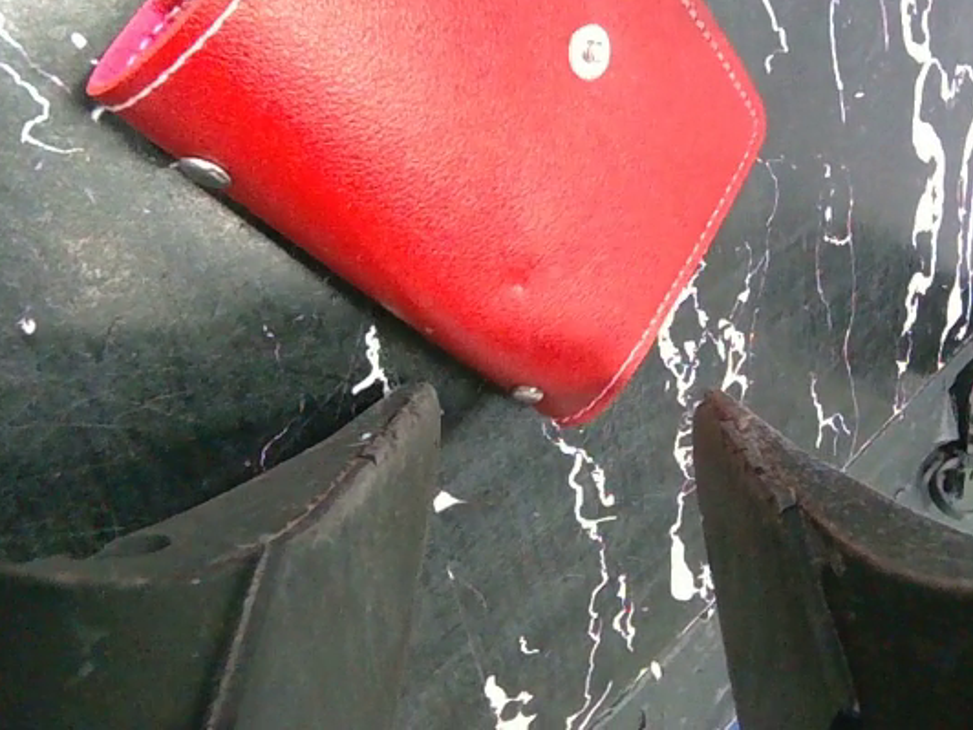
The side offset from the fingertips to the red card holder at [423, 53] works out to 2 cm left.
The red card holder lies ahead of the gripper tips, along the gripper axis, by 2 cm.
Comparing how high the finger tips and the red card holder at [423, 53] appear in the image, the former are lower.
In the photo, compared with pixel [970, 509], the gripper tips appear higher.
